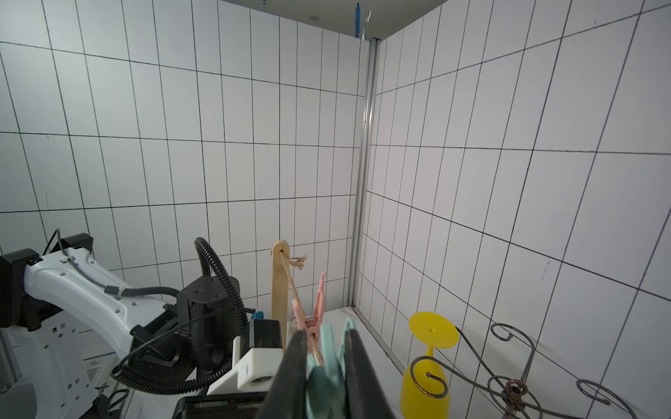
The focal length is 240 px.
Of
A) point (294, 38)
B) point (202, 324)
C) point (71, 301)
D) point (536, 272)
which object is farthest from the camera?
point (294, 38)

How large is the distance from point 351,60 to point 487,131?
0.514 meters

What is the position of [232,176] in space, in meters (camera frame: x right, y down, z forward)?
(-0.289, -0.096, 0.723)

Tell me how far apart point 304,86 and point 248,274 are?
0.617 m

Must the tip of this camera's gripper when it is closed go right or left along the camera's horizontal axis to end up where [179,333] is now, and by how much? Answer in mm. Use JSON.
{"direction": "left", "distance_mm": 189}

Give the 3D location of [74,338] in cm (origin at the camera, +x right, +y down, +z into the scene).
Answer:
(-41.7, 20.0, 38.7)

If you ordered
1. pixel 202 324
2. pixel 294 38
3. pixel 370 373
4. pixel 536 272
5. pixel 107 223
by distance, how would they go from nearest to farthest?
pixel 370 373
pixel 202 324
pixel 536 272
pixel 107 223
pixel 294 38

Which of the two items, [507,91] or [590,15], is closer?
[590,15]

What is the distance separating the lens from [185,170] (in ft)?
2.195

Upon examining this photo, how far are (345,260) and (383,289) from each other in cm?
20.5

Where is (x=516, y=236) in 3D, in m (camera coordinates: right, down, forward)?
(0.355, 0.047, 0.437)

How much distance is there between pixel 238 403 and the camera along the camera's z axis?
0.234m

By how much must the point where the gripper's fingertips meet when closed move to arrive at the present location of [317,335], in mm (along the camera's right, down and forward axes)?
(-10, 70, 145)

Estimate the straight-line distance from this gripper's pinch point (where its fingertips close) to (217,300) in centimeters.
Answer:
23.1

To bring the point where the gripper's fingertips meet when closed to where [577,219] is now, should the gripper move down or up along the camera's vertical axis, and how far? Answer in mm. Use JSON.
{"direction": "up", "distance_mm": 37}

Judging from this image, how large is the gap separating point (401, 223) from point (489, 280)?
283 mm

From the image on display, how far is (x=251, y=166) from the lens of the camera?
739mm

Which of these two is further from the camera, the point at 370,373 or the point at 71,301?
the point at 71,301

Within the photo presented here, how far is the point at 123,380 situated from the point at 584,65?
0.724m

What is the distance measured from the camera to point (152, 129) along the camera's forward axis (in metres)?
0.616

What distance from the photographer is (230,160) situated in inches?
27.99

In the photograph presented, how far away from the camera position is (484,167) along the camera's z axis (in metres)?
0.484

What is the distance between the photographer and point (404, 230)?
2.359 feet

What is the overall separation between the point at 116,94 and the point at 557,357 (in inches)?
40.85

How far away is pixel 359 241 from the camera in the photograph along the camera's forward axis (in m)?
0.963

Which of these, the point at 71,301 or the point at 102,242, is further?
the point at 102,242

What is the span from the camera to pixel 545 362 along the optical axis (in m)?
0.403
